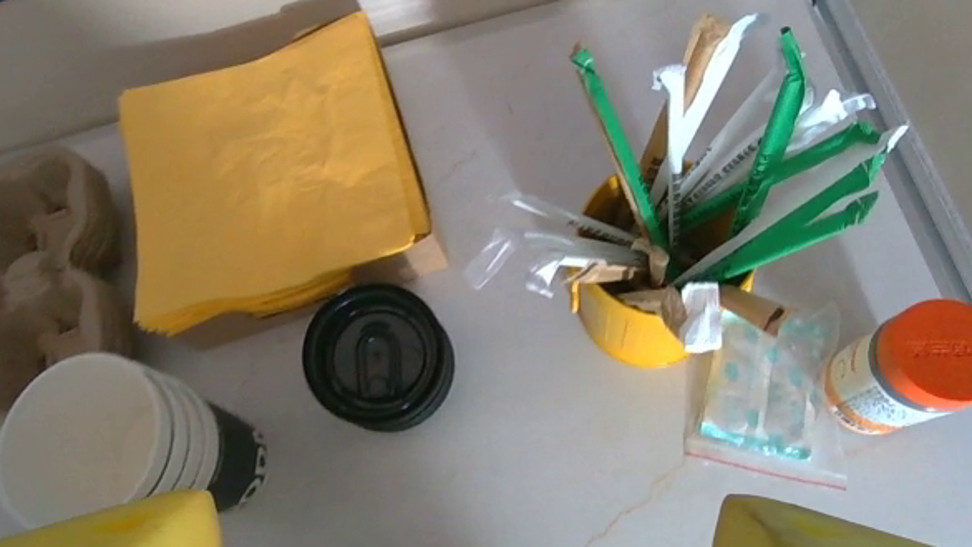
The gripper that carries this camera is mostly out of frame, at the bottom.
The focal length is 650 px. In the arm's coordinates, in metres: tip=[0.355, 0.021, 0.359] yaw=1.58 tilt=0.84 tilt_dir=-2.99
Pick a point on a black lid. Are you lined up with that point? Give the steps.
Black lid: at (379, 353)
Going straight down, the gripper lands at: (551, 534)
Gap right in the picture ~ -0.103 m
Gap up in the picture ~ 0.109 m
Picture right, in the arm's axes = (cos(yaw), sin(yaw)) = (cos(1.58), sin(1.58)) = (-0.009, 1.000)
Picture up, in the arm's axes = (-sin(yaw), cos(yaw)) = (-1.000, -0.009)
Move = gap right * picture right + gap up * picture up = -0.103 * (-0.009, 1.000) + 0.109 * (-1.000, -0.009) = (-0.108, -0.104) m
New position = tip + move = (0.355, 0.021) + (-0.108, -0.104) = (0.247, -0.083) m
Length of the move = sqrt((-0.108)**2 + (-0.104)**2) = 0.150 m
Lined up (within 0.02 m)? 0.150 >= 0.02, so no
